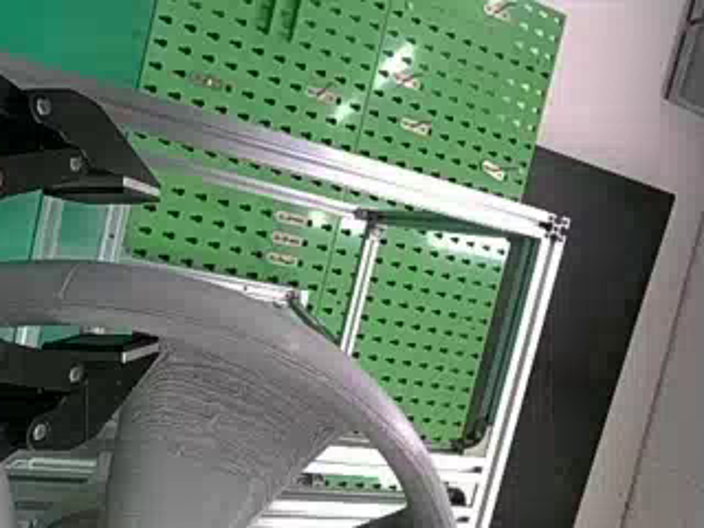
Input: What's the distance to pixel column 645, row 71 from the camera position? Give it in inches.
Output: 60.7 in
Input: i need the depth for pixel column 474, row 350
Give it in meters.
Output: 1.329 m
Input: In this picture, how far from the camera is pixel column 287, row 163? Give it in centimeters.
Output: 28.9 cm
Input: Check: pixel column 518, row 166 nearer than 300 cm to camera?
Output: yes
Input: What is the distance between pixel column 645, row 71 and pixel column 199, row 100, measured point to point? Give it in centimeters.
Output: 141.2 cm
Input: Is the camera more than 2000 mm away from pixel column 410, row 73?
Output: no
